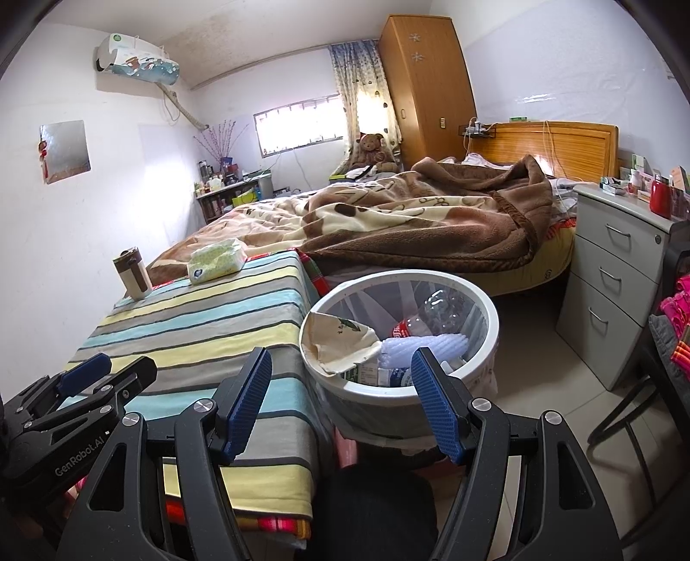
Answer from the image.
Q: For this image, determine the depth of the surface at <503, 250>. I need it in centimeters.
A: About 60.3 centimeters.
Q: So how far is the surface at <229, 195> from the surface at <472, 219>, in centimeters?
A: About 245.8 centimeters.
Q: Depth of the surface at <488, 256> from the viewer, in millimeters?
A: About 608 millimeters.
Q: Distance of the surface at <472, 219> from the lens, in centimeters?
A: About 71.9 centimeters.
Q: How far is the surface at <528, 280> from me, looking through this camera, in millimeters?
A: About 707 millimeters.
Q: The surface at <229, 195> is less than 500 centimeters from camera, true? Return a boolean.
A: True
